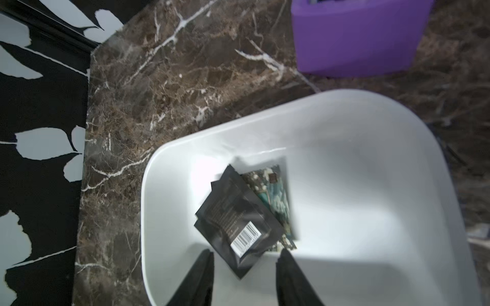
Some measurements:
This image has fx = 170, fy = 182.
the black tea bag located at (239, 220) aperture needed (inches) = 3.3
which nearer the black tea bag located at (239, 220) or the purple box located at (358, 39) = purple box
